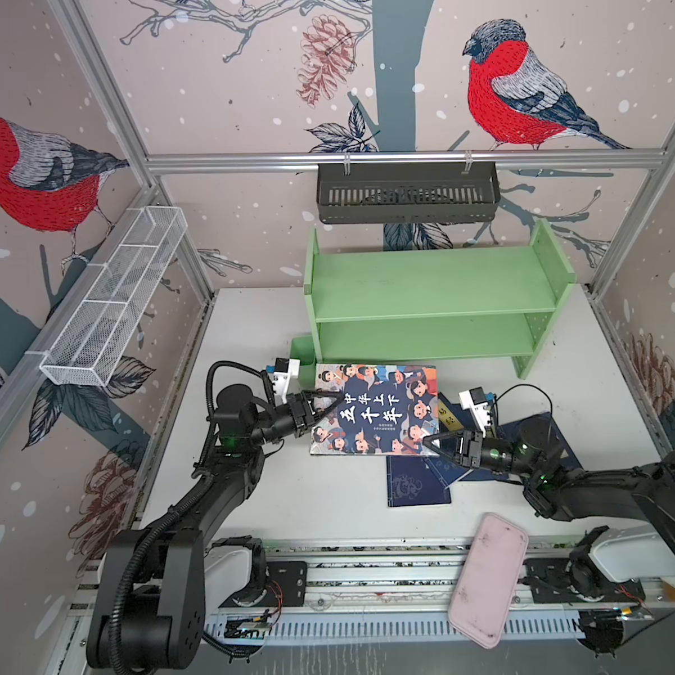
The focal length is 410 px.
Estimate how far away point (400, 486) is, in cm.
85.4
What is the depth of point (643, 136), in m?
0.93
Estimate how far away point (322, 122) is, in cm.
90.7
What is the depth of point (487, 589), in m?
0.71
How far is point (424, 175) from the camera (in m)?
0.94
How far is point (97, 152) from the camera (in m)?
0.82
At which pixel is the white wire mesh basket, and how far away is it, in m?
(87, 351), 0.707 m
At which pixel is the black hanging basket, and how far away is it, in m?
(348, 193), 0.950 m
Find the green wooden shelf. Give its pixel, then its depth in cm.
(440, 304), 81.8 cm
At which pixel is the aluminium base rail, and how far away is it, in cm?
(359, 590), 74.7 cm
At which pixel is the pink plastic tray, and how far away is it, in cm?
(487, 587), 71.7 cm
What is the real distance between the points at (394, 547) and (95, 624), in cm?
52.5
